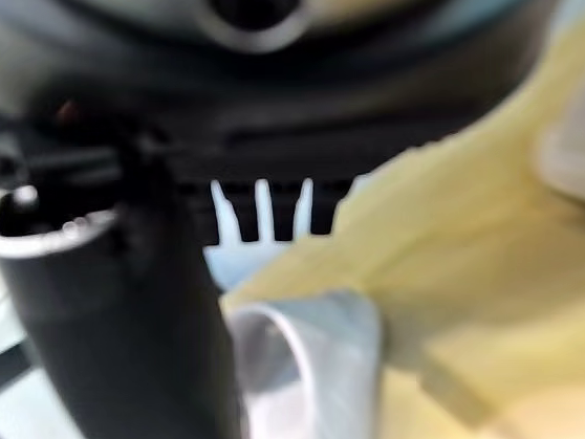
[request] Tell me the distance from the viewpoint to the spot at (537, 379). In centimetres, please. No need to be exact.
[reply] 11 centimetres.
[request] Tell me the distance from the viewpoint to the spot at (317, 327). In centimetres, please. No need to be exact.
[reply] 19 centimetres.
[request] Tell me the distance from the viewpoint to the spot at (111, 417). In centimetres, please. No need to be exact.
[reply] 6 centimetres.
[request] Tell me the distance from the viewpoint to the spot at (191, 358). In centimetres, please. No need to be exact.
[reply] 7 centimetres.
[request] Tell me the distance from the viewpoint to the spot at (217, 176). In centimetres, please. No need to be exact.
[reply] 7 centimetres.
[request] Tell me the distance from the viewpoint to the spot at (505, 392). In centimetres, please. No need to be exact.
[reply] 11 centimetres.
